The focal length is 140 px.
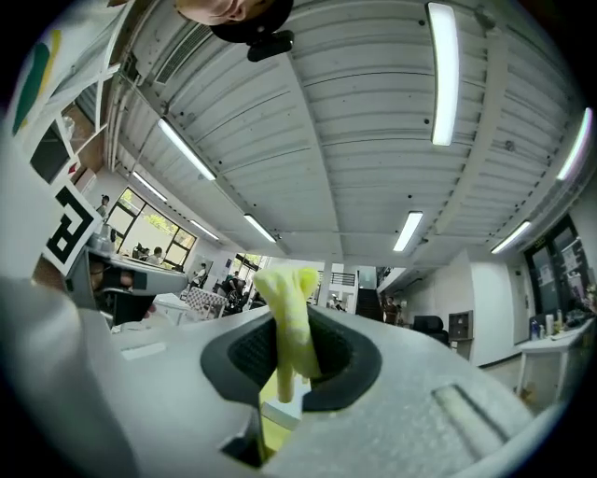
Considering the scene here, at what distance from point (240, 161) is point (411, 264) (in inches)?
188.16

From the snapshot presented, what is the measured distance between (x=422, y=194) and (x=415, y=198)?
0.398 ft

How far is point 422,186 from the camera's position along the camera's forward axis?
1.578m

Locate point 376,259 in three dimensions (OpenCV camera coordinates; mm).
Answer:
(2383, 690, 3757)

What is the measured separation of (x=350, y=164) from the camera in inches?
67.23

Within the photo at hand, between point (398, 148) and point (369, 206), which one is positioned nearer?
point (398, 148)

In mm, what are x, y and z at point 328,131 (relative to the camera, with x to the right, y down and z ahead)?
(396, -1210, 1397)

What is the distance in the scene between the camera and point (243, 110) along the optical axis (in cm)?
133.2

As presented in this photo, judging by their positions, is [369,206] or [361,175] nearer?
[361,175]

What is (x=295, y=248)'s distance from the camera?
4663 mm

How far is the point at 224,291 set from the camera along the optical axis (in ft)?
13.410

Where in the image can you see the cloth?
[292,313]

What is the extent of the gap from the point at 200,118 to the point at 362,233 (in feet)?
11.523

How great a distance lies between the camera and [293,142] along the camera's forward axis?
162.8 cm

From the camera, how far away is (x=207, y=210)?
3704 millimetres

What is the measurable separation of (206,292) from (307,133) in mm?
3677

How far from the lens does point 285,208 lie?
9.572 feet

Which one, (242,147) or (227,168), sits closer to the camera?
(242,147)
